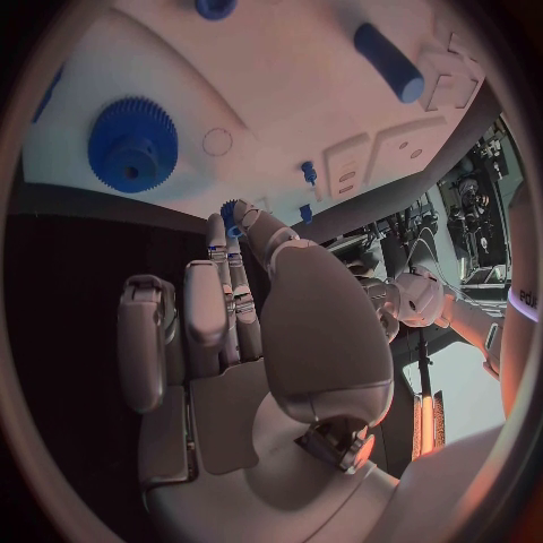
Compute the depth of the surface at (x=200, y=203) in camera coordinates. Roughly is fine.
About 0.15m from the camera.
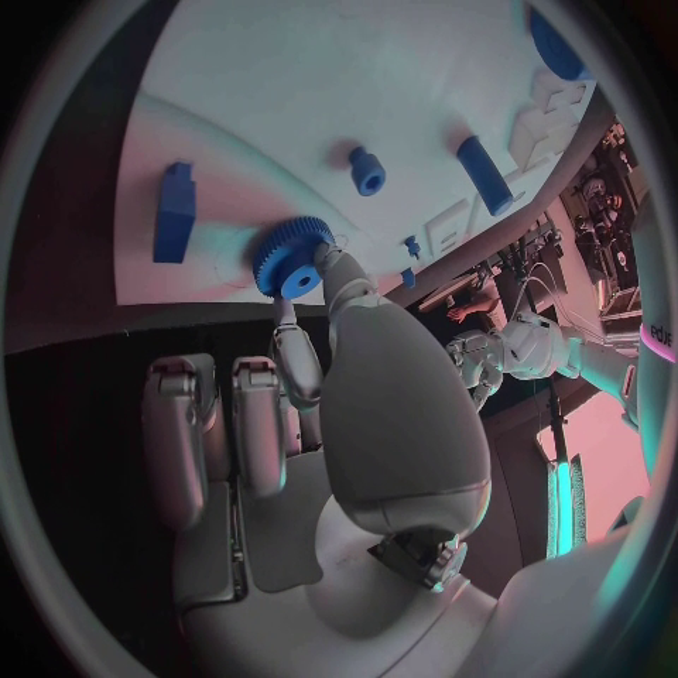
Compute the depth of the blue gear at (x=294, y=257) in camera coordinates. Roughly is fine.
About 0.11m from the camera.
